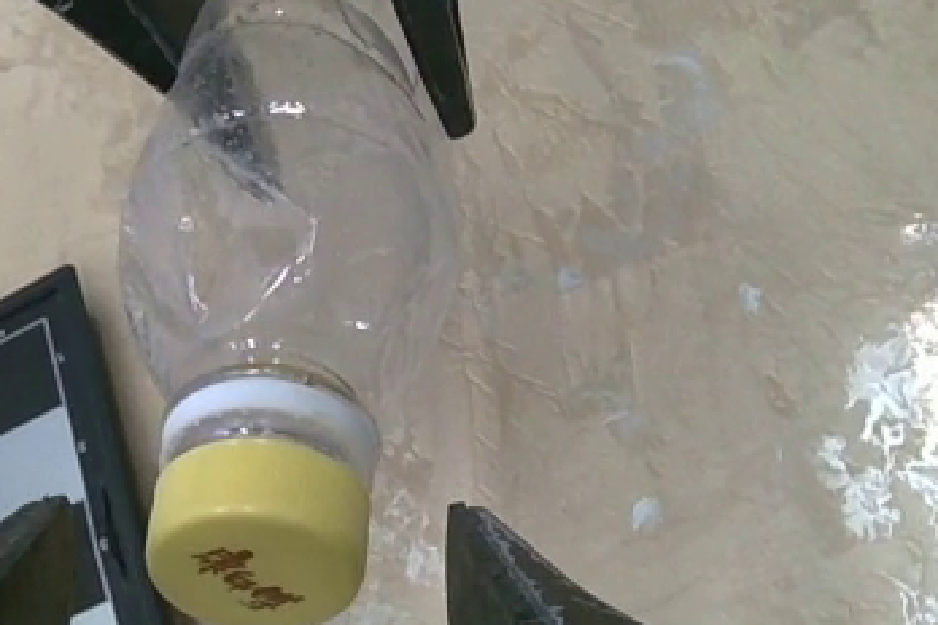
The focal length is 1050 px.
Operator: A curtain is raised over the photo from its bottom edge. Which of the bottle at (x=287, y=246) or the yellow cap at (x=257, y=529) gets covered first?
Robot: the yellow cap
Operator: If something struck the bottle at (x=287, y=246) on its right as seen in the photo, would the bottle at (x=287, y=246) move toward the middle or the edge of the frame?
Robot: the edge
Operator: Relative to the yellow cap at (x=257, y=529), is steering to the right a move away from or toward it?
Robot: away from
